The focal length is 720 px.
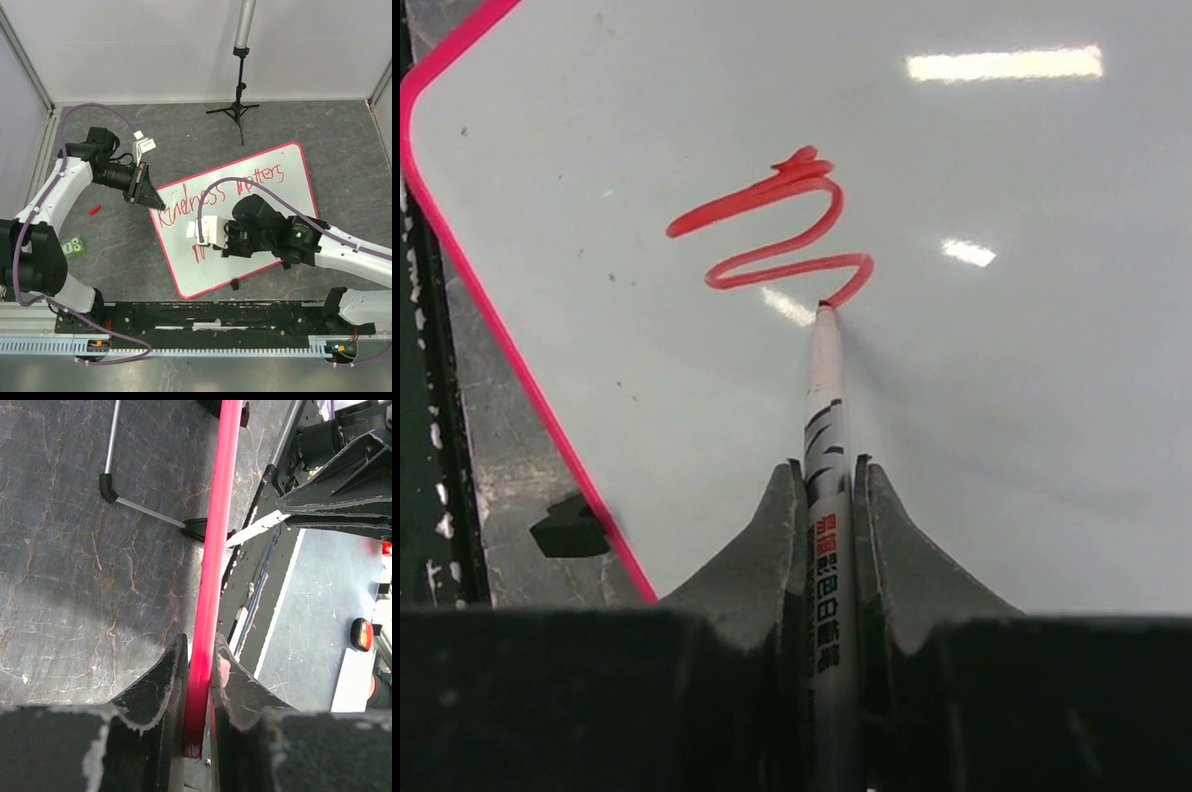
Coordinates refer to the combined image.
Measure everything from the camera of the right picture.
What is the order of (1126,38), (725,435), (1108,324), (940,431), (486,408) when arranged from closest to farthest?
(1126,38) → (1108,324) → (940,431) → (725,435) → (486,408)

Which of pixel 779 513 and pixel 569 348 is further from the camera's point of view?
pixel 569 348

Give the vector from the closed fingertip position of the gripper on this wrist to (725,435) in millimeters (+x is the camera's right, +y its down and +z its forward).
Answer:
(-29, -6, 61)

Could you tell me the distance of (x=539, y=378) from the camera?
0.233 metres

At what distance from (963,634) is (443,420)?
0.866 feet

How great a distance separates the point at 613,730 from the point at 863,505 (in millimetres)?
83

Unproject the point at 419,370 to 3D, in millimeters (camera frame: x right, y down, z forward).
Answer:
(-131, -9, 258)

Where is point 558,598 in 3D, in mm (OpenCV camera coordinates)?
(-89, 77, 276)

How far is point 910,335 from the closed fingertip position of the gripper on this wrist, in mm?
45

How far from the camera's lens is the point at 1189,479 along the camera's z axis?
0.158 metres

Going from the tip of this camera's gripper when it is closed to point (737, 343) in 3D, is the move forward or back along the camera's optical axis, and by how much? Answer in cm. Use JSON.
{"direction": "forward", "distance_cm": 4.7}

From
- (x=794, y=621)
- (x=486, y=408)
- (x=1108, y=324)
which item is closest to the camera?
(x=794, y=621)

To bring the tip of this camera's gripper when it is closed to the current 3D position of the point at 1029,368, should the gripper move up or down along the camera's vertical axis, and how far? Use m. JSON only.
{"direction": "up", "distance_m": 0.024}

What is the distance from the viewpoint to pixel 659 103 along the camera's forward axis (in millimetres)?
179

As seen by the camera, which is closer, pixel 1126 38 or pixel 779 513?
pixel 779 513

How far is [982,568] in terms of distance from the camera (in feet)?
0.625

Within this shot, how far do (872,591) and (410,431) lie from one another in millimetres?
229

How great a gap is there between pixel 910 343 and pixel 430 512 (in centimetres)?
19.0

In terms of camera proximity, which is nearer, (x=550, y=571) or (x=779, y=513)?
(x=779, y=513)

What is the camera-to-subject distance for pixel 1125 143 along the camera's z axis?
13.9 centimetres

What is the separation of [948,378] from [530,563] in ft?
0.594

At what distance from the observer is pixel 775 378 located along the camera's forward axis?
0.196 meters

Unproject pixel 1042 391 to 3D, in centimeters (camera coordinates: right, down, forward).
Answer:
(5.9, -0.1, 16.5)

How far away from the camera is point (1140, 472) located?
0.162m

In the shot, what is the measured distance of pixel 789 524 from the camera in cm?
10.4

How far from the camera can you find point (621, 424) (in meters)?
0.226
